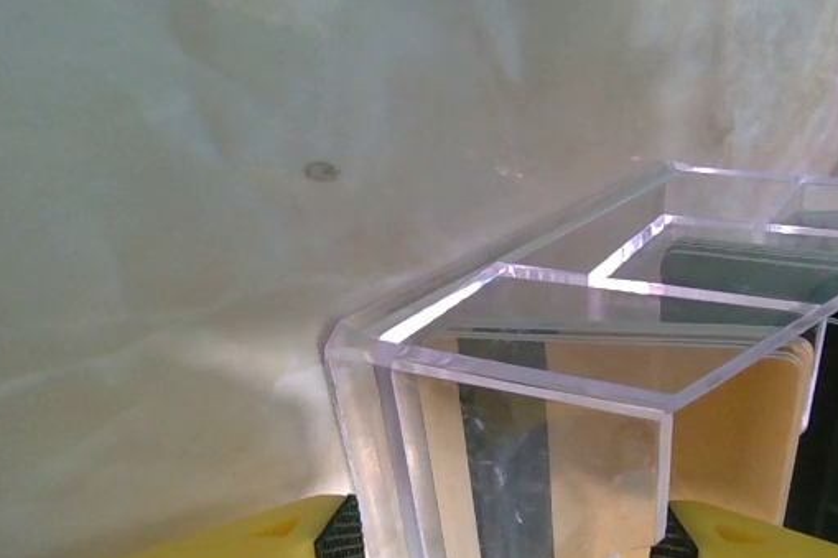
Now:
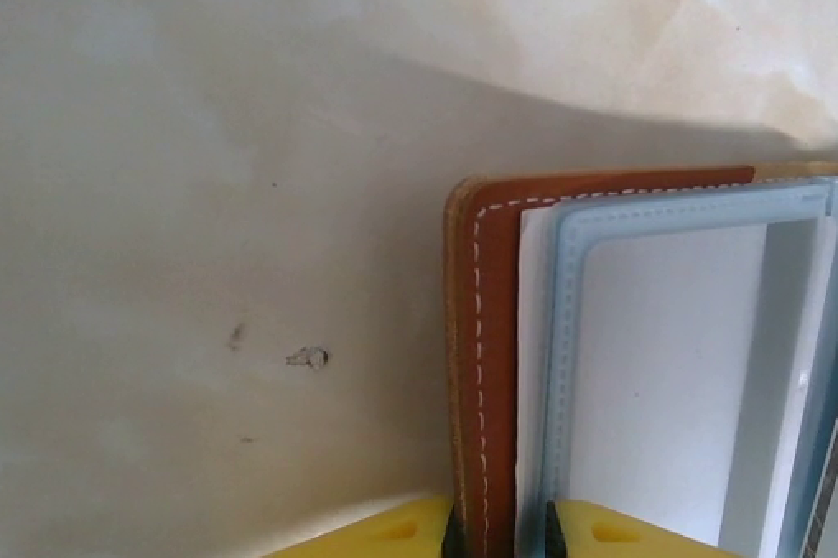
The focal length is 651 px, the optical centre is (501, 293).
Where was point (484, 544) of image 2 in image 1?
moved
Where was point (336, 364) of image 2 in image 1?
moved
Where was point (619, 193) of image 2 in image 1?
moved
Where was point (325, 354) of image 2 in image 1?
moved
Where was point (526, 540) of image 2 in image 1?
moved
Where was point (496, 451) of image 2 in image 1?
moved
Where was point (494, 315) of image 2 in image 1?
out of view
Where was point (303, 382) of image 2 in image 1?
moved
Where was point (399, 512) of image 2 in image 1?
on the gripper
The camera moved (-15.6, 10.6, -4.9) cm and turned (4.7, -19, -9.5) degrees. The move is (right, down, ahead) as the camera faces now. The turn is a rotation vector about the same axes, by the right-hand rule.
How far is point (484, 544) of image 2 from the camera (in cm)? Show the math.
Same point in image 1: it moved, so can't triangulate
Depth ≈ 9.1 cm
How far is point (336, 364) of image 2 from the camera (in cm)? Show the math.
Same point in image 1: it moved, so can't triangulate
Depth ≈ 9.1 cm
